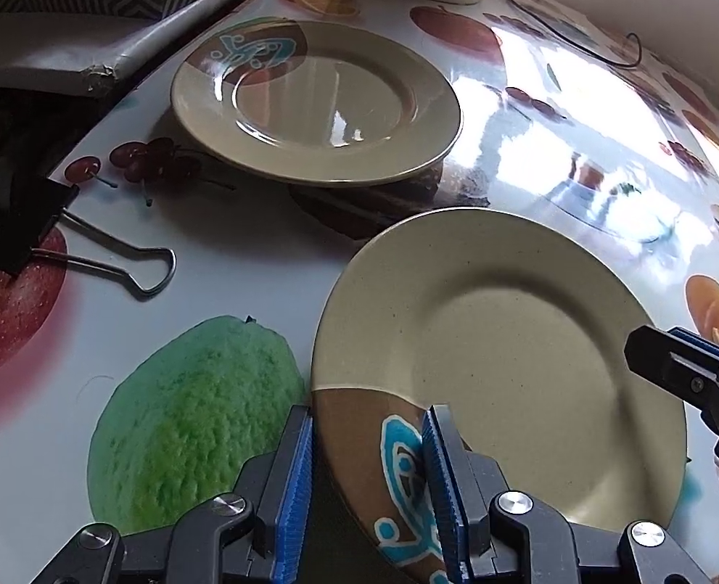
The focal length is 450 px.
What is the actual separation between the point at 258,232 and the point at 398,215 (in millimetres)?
61

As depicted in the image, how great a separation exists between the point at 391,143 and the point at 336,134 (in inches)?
1.04

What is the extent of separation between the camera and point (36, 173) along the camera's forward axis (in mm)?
451

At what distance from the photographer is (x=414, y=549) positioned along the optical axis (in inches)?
3.87

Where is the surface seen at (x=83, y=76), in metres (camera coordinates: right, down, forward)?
(-0.175, -0.138, 0.219)

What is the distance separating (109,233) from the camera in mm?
161

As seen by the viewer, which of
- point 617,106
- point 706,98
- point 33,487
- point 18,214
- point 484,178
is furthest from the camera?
point 706,98

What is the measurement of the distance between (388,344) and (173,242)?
0.095m

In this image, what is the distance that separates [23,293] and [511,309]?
0.622ft

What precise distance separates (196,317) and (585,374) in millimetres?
145

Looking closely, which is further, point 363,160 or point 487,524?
point 363,160

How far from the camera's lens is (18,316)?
134 mm

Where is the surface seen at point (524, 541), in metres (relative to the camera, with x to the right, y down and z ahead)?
(0.029, 0.044, 0.065)

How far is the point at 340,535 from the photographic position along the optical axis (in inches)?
4.78

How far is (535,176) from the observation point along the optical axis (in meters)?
0.229

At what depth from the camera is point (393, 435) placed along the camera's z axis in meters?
0.116

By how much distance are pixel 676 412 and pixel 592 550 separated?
11.0 centimetres

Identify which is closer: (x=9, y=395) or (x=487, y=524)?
(x=487, y=524)

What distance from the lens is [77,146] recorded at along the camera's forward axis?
183 millimetres

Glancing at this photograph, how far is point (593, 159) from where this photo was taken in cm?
25.6

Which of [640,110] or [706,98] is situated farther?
[706,98]

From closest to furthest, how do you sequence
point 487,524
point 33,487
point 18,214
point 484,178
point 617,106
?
point 487,524
point 33,487
point 18,214
point 484,178
point 617,106

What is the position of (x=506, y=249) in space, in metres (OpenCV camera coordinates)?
(0.056, -0.017, 0.164)
